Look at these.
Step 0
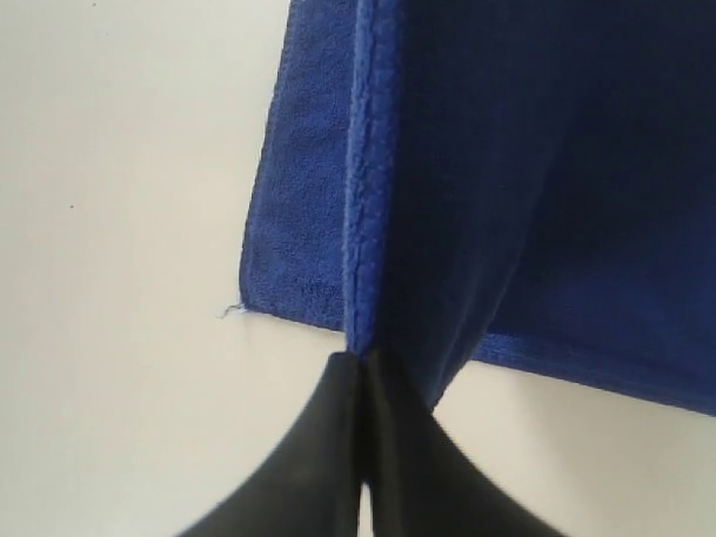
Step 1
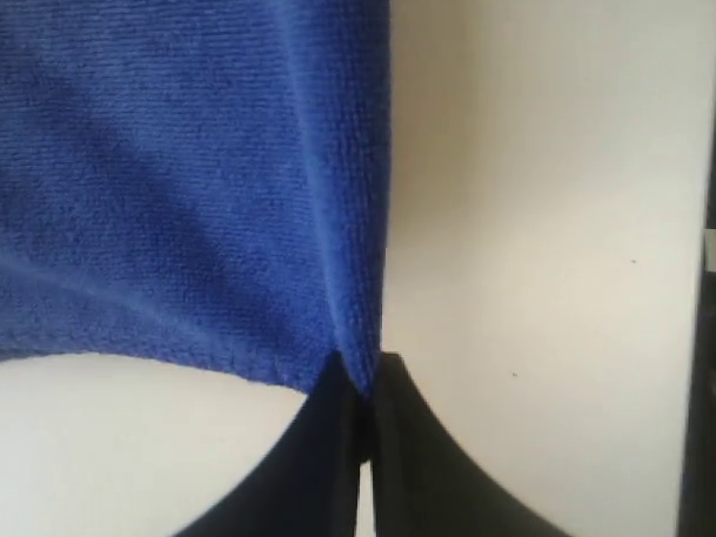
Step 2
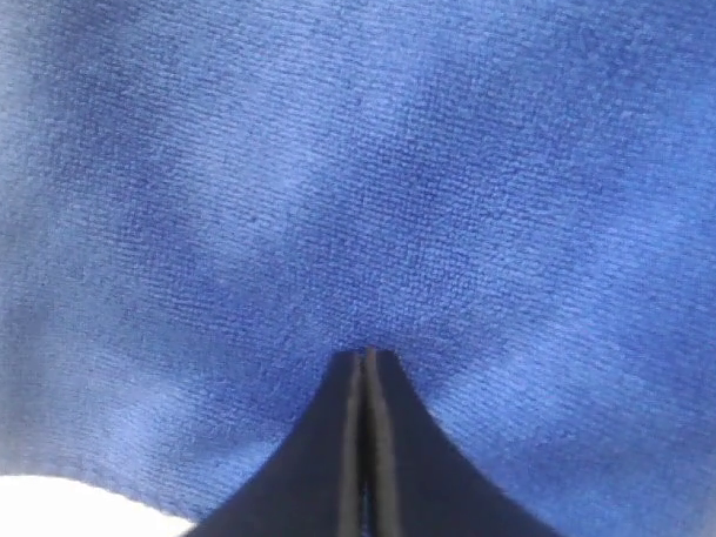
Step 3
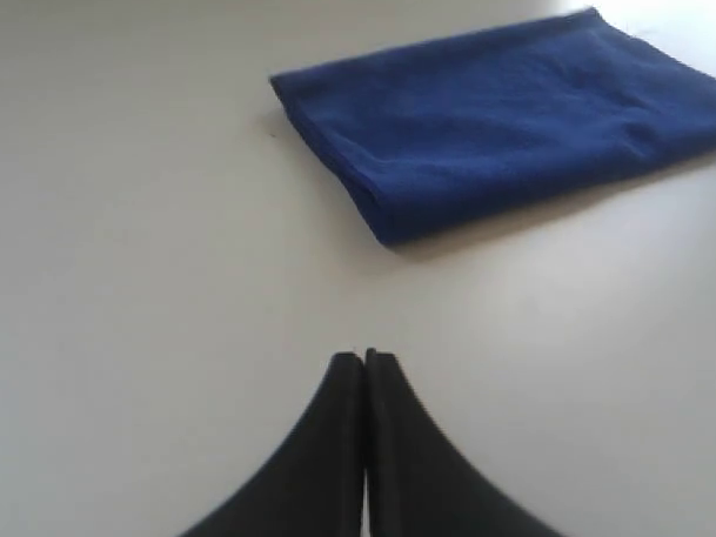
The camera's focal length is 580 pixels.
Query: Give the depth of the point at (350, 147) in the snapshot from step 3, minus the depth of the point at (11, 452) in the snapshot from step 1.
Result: 7.7 inches
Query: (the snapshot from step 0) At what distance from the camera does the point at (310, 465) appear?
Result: 3.1 inches
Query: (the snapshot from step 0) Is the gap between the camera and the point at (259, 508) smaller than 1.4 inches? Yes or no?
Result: no
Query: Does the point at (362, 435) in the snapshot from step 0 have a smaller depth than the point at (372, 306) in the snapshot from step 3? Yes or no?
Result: yes
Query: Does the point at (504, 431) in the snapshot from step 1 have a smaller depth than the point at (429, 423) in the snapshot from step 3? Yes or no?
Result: no
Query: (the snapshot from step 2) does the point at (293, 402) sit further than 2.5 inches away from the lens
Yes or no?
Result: yes
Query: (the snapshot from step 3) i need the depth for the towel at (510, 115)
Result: 15.2 inches
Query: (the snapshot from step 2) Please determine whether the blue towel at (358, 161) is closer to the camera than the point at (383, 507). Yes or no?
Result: no
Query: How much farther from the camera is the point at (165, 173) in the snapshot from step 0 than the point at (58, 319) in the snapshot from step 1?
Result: 7.2 inches
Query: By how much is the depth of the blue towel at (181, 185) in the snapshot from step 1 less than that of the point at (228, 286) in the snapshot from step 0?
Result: 6.5 inches
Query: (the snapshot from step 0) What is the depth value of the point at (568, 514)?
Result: 9.3 inches
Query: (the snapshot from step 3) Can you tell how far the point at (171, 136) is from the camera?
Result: 14.8 inches
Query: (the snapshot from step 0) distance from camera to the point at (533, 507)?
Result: 9.5 inches
